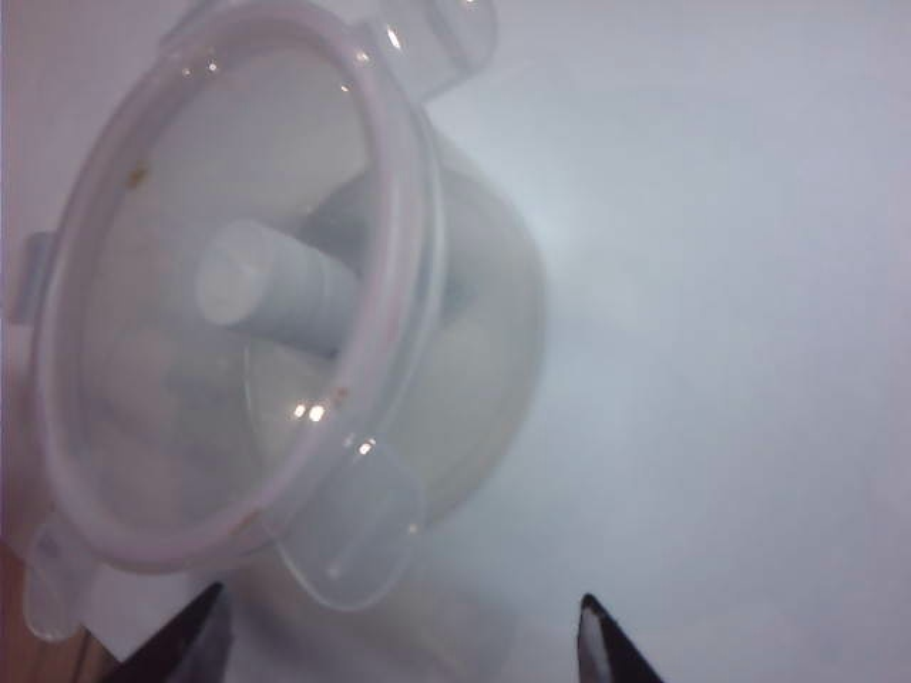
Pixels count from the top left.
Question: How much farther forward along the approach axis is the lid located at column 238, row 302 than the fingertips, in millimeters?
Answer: 100 millimeters.

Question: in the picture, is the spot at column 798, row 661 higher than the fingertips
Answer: No.

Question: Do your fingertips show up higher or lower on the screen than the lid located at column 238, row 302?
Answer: Lower.

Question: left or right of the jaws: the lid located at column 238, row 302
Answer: Left.

